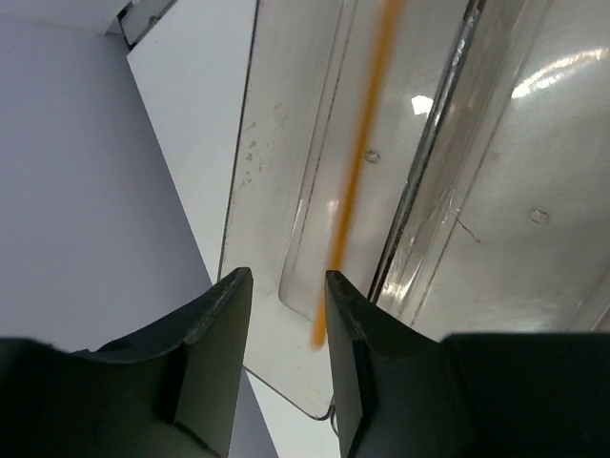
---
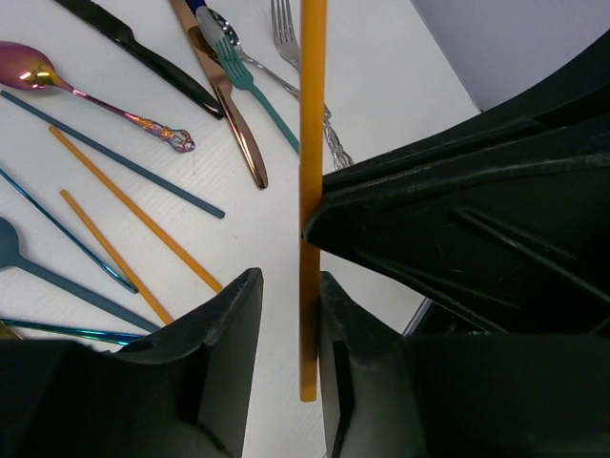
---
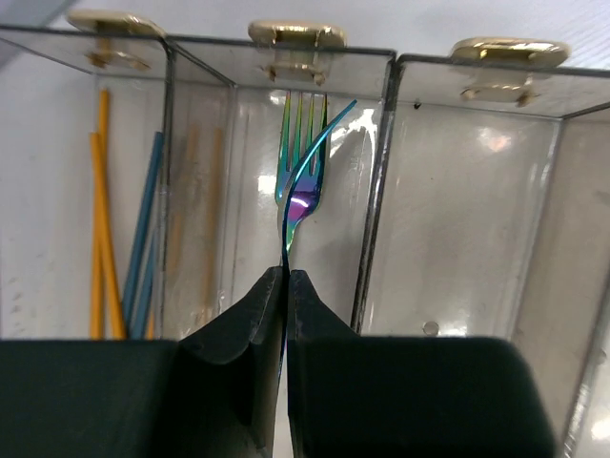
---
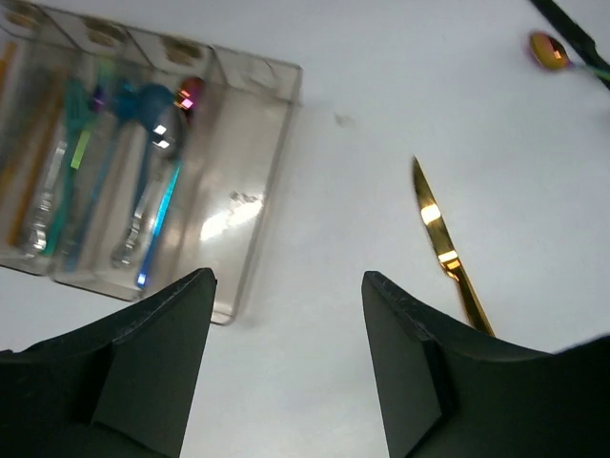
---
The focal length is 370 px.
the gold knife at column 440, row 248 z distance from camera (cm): 35.9
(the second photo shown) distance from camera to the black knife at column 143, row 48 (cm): 31.5
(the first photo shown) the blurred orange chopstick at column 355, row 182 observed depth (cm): 19.7
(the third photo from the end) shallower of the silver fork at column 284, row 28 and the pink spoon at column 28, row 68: pink spoon
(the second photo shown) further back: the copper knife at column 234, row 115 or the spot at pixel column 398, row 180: copper knife at column 234, row 115
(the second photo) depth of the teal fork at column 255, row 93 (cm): 36.3
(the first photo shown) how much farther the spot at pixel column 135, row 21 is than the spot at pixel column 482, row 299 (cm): 10.0
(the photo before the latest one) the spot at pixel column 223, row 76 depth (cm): 17.5
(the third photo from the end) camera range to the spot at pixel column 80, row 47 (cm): 29.6
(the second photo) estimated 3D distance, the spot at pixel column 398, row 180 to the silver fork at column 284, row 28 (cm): 36.0
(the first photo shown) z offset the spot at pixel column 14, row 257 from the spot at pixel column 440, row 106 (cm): 5.9
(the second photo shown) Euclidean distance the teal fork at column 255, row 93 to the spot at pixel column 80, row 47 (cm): 15.0
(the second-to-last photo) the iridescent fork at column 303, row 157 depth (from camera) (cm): 17.9
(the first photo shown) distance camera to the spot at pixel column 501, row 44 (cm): 14.7
